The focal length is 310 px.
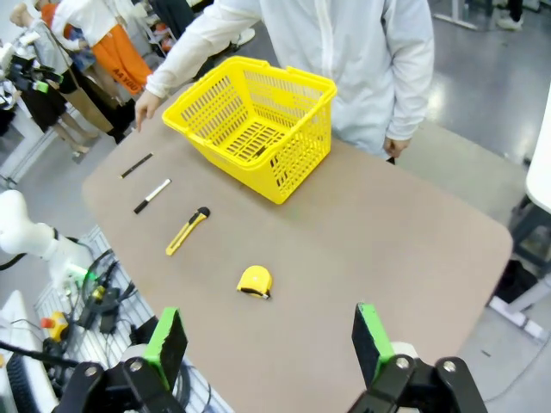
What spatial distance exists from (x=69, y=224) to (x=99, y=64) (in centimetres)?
147.2

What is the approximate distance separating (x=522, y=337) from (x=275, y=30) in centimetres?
158.6

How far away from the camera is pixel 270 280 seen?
0.593 metres

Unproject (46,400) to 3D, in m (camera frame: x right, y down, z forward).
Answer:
(-0.732, 0.595, 0.666)

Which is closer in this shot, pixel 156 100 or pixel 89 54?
pixel 156 100

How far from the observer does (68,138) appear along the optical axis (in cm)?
261.8

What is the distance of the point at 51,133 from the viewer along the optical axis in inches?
133.11

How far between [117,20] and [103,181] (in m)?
1.875

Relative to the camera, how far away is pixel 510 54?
6.487 ft

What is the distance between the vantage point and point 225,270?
0.647 meters

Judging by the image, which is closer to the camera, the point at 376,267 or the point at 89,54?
the point at 376,267

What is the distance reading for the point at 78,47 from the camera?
1941 millimetres

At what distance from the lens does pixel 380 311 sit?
51.2cm

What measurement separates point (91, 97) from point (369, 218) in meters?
2.623

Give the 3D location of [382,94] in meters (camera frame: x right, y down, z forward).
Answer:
(0.244, -0.274, 0.653)

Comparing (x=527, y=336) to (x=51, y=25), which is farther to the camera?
(x=51, y=25)

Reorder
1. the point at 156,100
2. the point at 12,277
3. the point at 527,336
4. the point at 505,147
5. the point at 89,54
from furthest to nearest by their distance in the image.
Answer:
the point at 12,277 → the point at 89,54 → the point at 505,147 → the point at 527,336 → the point at 156,100

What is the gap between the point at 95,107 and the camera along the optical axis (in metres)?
2.170

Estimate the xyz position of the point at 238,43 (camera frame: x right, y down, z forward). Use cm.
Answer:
(-39.6, -178.1, 292.8)

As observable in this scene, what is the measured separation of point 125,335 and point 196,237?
1.317ft

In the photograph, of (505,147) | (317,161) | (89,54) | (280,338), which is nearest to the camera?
(280,338)

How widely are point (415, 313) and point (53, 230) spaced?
1.034m

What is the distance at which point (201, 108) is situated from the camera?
0.748m
